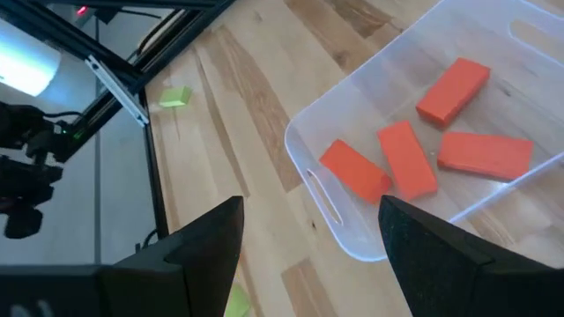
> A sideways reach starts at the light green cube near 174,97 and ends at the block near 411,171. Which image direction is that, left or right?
Right.
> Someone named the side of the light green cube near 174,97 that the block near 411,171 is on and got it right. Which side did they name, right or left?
Right.
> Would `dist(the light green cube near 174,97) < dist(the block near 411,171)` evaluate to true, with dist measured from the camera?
No.
